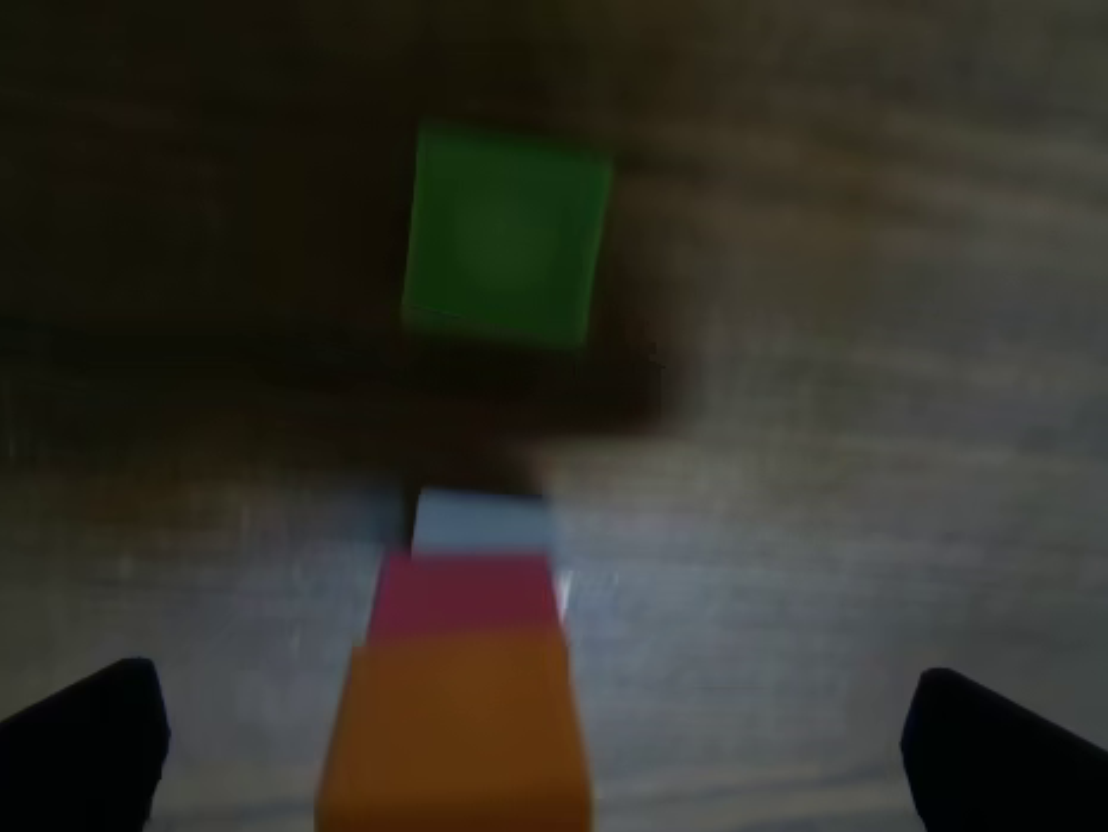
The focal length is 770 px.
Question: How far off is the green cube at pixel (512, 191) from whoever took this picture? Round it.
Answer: Approx. 10 centimeters

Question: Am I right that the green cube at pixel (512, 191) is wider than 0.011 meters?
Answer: Yes

